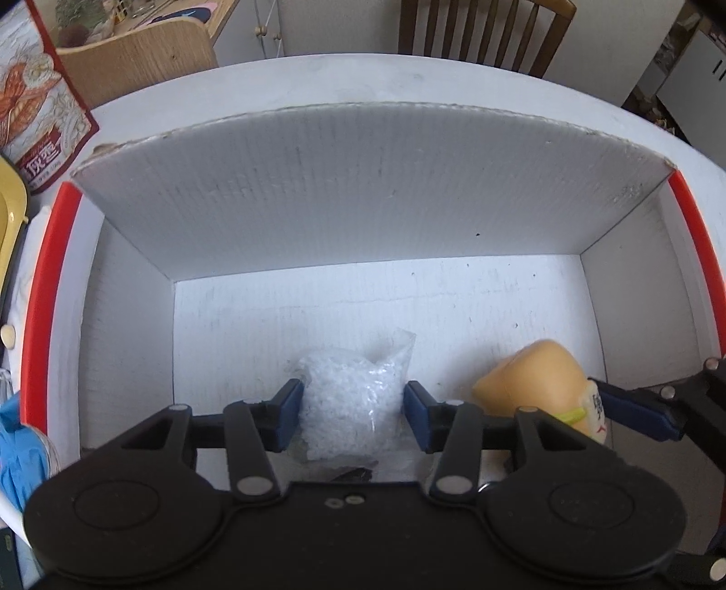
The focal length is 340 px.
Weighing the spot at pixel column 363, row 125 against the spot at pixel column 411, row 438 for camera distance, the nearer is the spot at pixel column 363, row 125.
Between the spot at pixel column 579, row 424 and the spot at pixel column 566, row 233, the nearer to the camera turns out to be the spot at pixel column 579, row 424.
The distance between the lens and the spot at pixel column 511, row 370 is 128 millimeters.
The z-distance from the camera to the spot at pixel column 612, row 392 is 115 millimeters.
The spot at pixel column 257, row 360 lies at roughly 177 millimeters from the camera.
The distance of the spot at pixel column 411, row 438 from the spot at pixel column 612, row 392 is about 101 millimeters.
